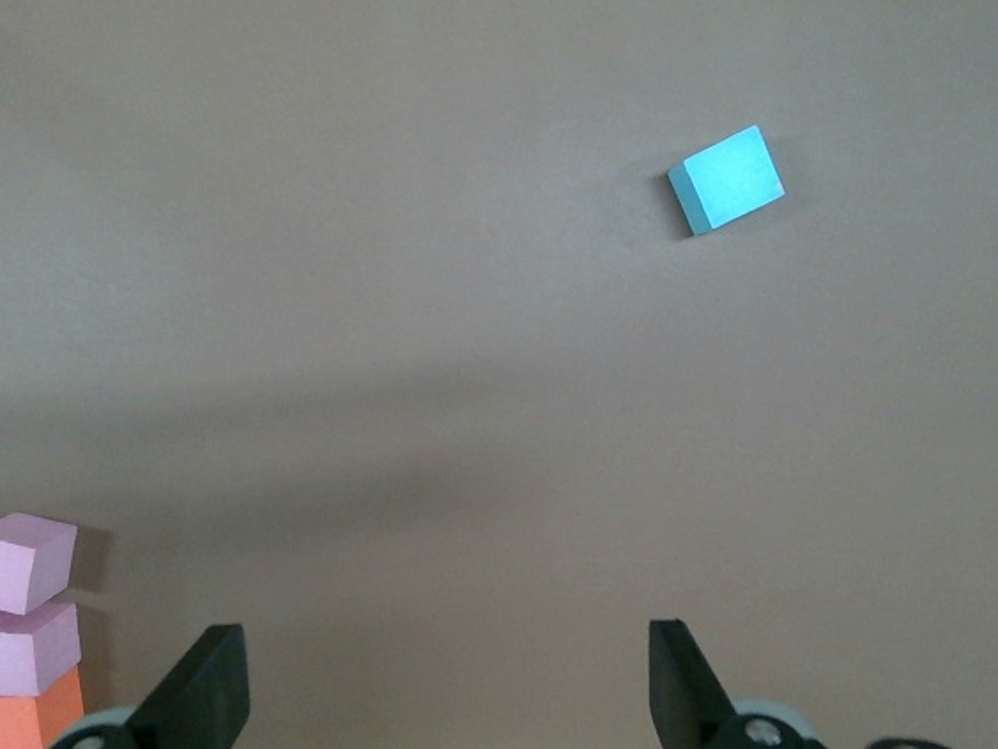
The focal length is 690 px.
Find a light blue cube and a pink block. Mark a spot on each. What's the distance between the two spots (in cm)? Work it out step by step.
Light blue cube: at (728, 177), depth ≈ 52.5 cm
Pink block: at (20, 556), depth ≈ 58.0 cm
Offset across the image ≈ 66.1 cm
Depth offset = 58.0 - 52.5 = 5.5 cm
Straight-line distance = sqrt(offset across the image^2 + depth offset^2) = sqrt(66.1^2 + 5.5^2) = 66.3 cm
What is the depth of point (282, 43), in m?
0.573
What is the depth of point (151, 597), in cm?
65.1
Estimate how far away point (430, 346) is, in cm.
60.8
